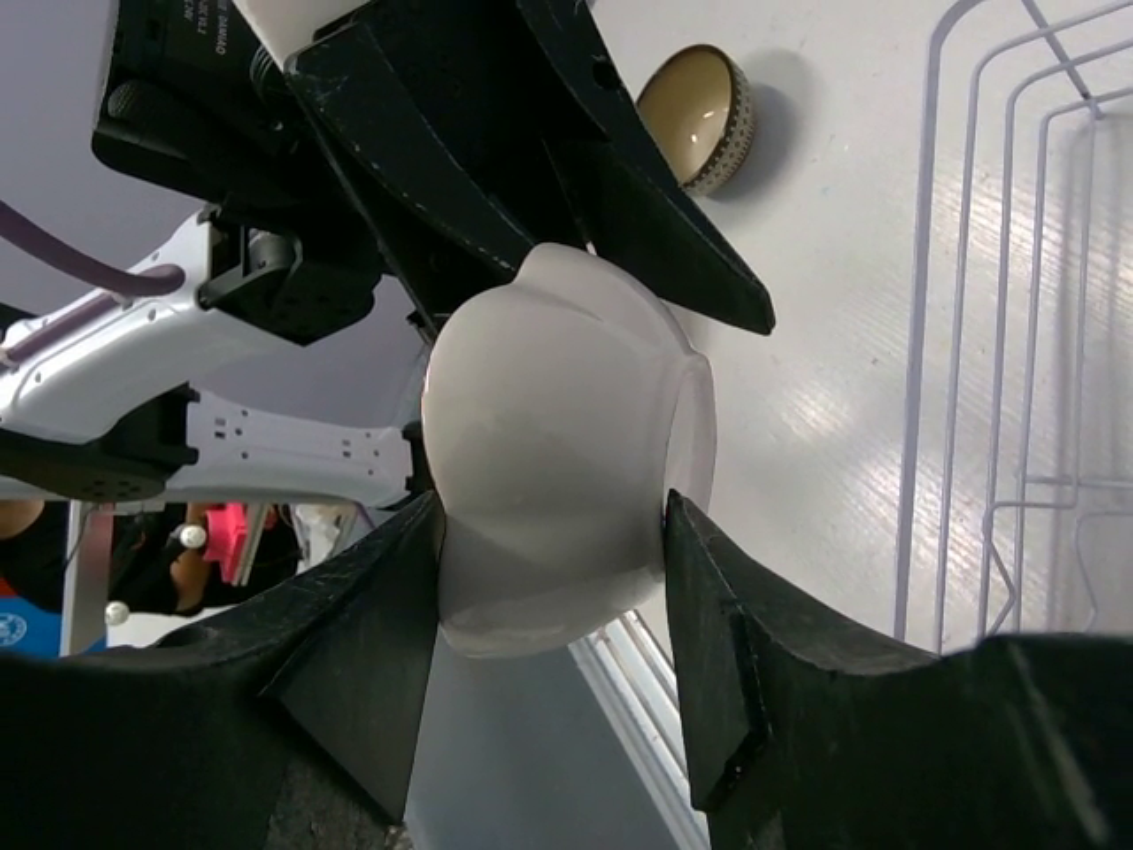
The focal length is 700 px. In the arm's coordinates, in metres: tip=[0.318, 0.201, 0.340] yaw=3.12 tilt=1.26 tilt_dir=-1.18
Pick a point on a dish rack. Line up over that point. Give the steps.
Dish rack: at (1017, 468)
Where the gripper would land: (1079, 532)
Offset right in the picture ~ -0.026 m
Offset up in the picture ~ 0.035 m
Picture right, in the arm's axes = (cos(yaw), sin(yaw)) = (cos(3.12), sin(3.12)) = (-1.000, 0.022)
Picture up, in the arm's axes = (-sin(yaw), cos(yaw)) = (-0.022, -1.000)
Move = offset right * picture right + offset up * picture up = -0.026 * (-1.000, 0.022) + 0.035 * (-0.022, -1.000) = (0.025, -0.036) m
Goal = tip + move = (0.318, 0.201) + (0.025, -0.036) = (0.343, 0.165) m
Distance to move = sqrt(0.025**2 + (-0.036)**2) = 0.044 m
Lined up before the move (within 0.02 m)? 0.044 >= 0.02, so no
